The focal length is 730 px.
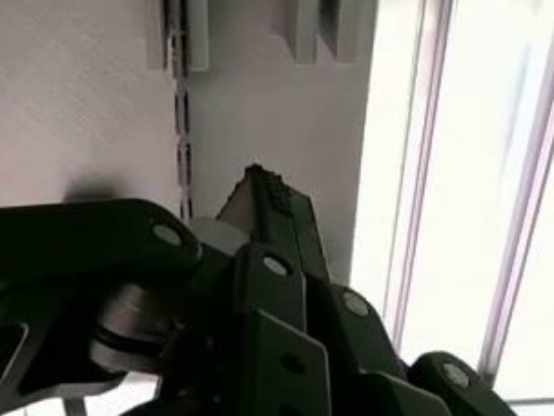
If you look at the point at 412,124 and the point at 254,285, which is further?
the point at 412,124

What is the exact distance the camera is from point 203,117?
20.8 centimetres

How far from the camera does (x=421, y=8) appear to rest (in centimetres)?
20.5

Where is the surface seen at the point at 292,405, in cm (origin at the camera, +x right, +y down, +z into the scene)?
(0.2, 2.4, 8.7)

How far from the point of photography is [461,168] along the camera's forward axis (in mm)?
233

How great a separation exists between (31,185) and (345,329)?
0.13 meters

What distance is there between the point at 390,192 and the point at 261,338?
144 millimetres

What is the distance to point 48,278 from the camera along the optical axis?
94 mm

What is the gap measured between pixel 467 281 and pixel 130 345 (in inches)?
6.74

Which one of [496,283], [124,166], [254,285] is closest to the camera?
[254,285]

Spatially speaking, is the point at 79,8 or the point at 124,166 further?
the point at 124,166

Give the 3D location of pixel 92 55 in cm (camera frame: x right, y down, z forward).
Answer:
(-5.0, -4.1, 19.4)

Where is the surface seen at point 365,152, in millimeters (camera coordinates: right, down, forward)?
(26, -16, 224)

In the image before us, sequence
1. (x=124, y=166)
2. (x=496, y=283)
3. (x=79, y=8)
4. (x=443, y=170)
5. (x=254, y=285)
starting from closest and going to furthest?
(x=254, y=285) → (x=79, y=8) → (x=124, y=166) → (x=443, y=170) → (x=496, y=283)

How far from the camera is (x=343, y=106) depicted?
0.21 metres

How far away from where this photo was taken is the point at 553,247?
0.829 feet

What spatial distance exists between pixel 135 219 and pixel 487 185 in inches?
5.94

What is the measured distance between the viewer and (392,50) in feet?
0.69

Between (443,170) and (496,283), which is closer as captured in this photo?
(443,170)

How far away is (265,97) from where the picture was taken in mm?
207

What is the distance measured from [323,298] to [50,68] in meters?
0.11

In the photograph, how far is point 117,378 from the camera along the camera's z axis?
4.28 inches
